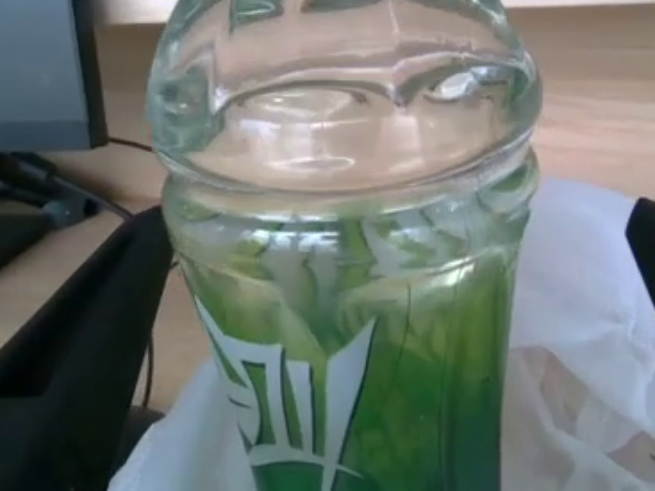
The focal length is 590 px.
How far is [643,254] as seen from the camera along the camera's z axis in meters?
0.112

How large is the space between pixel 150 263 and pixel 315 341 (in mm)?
37

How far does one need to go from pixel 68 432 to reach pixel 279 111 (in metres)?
0.050

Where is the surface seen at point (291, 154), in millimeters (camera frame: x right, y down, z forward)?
(-4, -12, 78)

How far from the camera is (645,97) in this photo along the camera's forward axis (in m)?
0.340

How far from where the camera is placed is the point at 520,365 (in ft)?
0.764

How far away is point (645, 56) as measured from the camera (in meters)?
0.331

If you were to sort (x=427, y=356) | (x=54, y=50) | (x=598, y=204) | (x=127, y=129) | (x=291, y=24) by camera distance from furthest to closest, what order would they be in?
(x=127, y=129), (x=54, y=50), (x=598, y=204), (x=427, y=356), (x=291, y=24)

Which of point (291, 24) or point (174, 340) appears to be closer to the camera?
point (291, 24)

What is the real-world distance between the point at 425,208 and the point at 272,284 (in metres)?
0.026

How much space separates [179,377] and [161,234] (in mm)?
209

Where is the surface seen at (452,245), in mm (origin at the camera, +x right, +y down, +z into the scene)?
(18, 0, 85)

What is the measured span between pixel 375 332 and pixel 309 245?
0.057 ft

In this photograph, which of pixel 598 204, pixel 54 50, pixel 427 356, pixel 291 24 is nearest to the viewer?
pixel 291 24

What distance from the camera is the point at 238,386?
0.108 metres

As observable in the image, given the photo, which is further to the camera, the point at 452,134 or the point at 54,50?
the point at 54,50

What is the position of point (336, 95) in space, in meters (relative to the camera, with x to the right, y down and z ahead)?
(0.001, -0.019, 0.074)

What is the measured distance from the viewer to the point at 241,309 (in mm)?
96

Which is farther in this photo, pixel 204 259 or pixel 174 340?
pixel 174 340

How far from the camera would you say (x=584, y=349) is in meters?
0.226

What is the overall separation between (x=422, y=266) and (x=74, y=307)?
0.175 ft

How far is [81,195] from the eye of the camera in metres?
0.495

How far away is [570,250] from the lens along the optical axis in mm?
231
